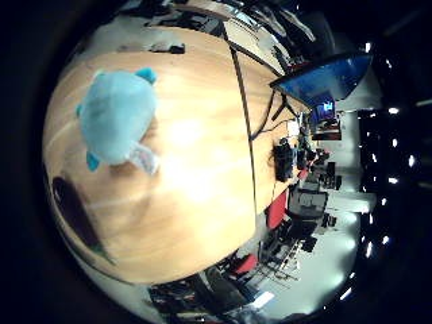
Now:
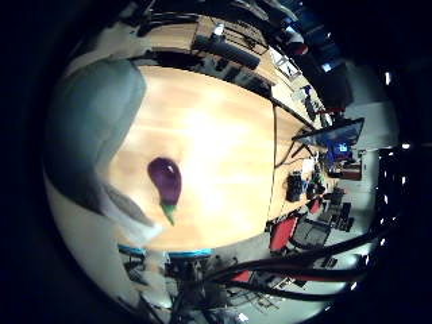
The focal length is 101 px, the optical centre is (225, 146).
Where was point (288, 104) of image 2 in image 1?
[252, 51]
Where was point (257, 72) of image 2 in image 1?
[192, 3]
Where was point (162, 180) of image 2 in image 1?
out of view
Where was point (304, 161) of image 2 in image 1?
[288, 124]
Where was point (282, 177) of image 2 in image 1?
[266, 150]
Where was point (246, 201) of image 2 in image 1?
[209, 214]
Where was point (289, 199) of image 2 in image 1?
[280, 178]
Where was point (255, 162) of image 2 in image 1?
[207, 138]
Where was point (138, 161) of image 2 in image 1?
out of view
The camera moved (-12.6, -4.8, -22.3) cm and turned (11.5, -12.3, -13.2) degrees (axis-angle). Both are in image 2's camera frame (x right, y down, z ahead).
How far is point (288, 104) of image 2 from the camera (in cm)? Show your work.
In image 1: (252, 51)
Lens distortion: too large to triangulate
Depth ≈ 67.2 cm
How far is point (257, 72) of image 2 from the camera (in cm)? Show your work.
In image 1: (192, 3)
Lens distortion: too large to triangulate
Depth ≈ 41.8 cm
